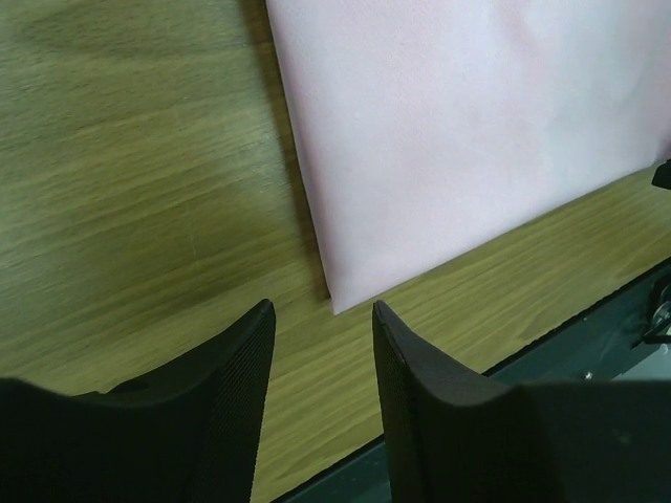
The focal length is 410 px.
**Question:** Find the depth of the spot at pixel (571,356). Use m.
**Answer:** That's 0.353 meters.

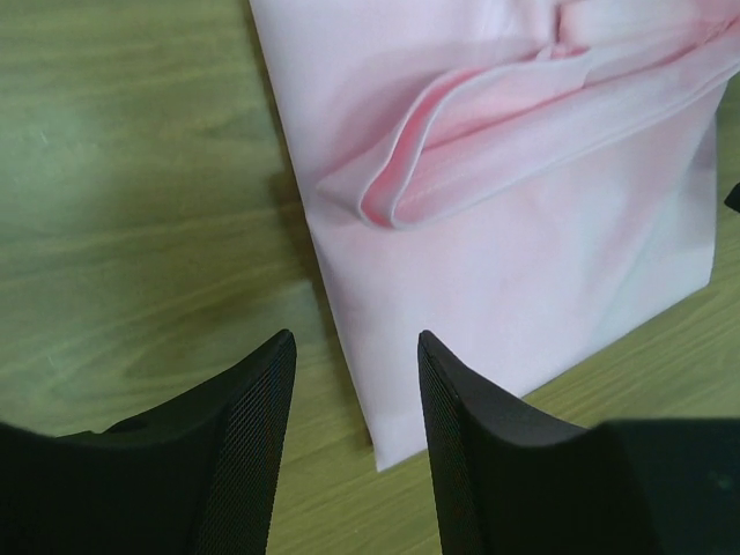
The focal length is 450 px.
**Question:** Find the depth of the spot at pixel (498,64). Use m.
**Answer:** That's 0.174 meters.

